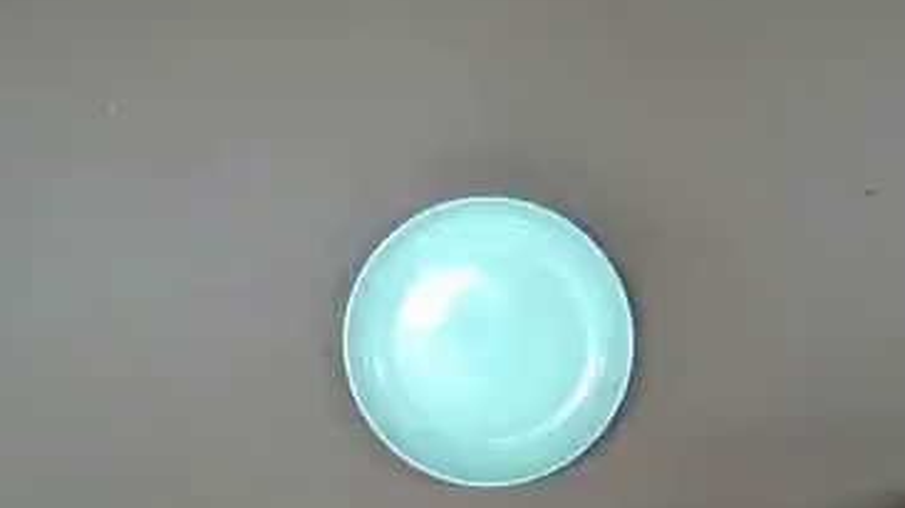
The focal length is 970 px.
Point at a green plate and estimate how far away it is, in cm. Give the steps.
Position in the image: (489, 328)
Opposite edges: (343, 341), (633, 341)
Span in pixels = 633 − 343 = 290 px
Physical span ≈ 20.1 cm
Distance = focal length × physical span ÷ span in pixels = 970 × 20.1 ÷ 290 = 67.2 cm
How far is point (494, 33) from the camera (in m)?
0.678
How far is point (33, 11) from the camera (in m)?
0.671
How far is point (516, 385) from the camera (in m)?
0.684
